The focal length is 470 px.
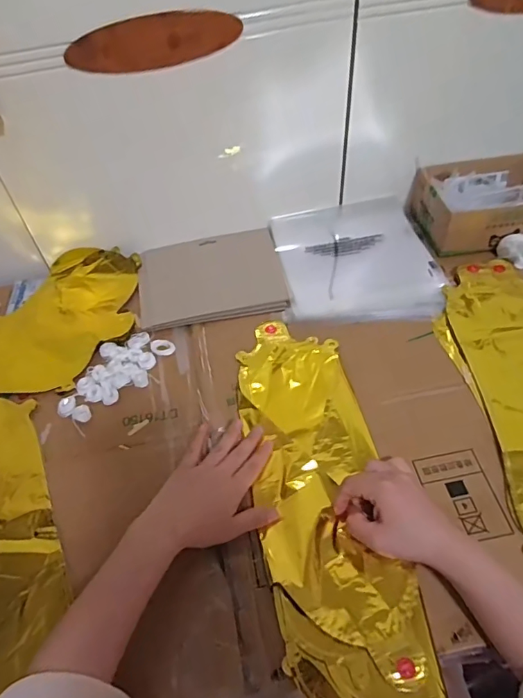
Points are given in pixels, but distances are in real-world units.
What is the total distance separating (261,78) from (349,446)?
1.581ft

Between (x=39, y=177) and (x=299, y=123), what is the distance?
356 mm

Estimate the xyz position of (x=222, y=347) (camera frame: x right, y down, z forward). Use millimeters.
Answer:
(-51, -1, 608)

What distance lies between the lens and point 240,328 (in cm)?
62.9

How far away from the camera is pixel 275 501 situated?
47.0 centimetres

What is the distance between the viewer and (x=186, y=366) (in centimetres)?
59.1

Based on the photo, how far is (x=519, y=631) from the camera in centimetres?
36.5

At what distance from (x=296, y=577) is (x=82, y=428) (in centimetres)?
29.2

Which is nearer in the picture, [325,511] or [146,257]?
[325,511]

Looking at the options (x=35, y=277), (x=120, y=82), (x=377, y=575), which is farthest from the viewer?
(x=35, y=277)

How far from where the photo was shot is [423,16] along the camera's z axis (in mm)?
606

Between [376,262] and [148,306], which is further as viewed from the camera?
[376,262]

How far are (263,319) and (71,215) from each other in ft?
1.022

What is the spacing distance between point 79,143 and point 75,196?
6.9 centimetres

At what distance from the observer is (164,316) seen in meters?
0.647

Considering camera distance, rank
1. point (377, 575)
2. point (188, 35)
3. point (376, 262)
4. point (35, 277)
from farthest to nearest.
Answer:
point (376, 262), point (35, 277), point (188, 35), point (377, 575)

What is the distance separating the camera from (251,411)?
53.7cm

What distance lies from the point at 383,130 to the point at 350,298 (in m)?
0.285

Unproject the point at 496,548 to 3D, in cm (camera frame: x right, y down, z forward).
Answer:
(22.0, 18.8, 43.9)

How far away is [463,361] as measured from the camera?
0.576 metres

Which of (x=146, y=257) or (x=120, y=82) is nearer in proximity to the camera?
(x=120, y=82)

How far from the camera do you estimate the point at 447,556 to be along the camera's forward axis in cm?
39.5

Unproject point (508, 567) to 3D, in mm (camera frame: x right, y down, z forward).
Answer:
(227, 201, 428)
